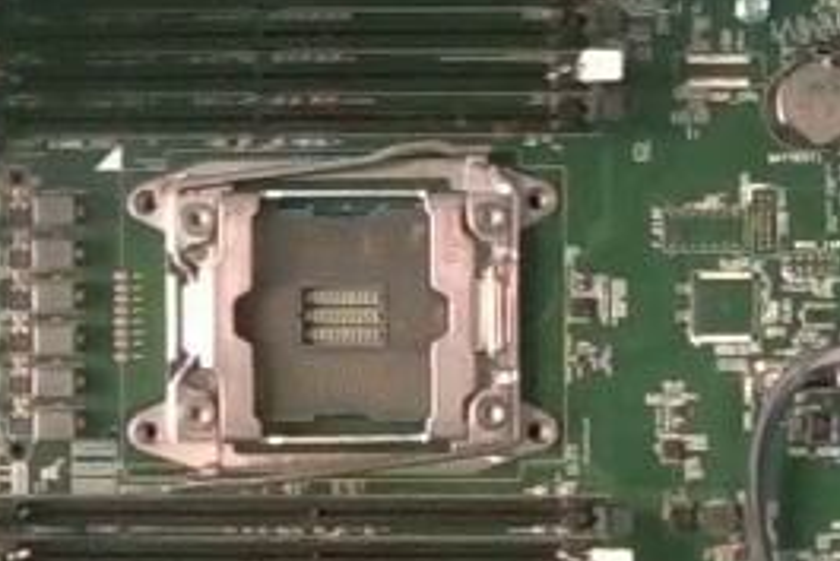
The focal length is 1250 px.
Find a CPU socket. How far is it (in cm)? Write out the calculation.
Location: (347, 286)
Edges: (169, 313), (518, 313)
Size in the image = 518 - 169 = 349 px
Physical size ≈ 8.3 cm
Depth = focal length × physical size / size in the image = 1250 × 8.3 / 349 = 29.7 cm
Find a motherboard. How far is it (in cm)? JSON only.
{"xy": [271, 347], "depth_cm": 30.2}
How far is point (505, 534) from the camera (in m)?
0.300
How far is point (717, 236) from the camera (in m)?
0.302
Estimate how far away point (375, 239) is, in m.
0.301
